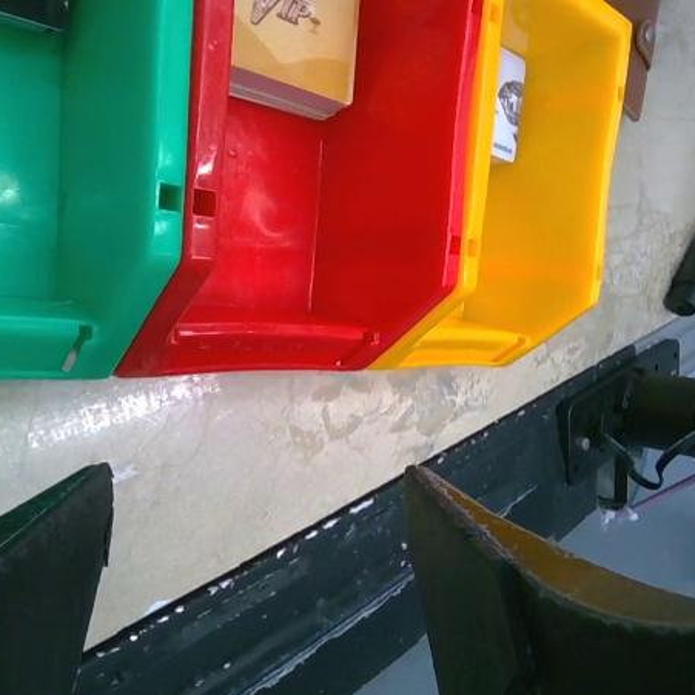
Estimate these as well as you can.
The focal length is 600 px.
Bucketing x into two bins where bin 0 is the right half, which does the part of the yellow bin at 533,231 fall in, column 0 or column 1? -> Column 0.
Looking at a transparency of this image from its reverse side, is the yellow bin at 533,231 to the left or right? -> Left.
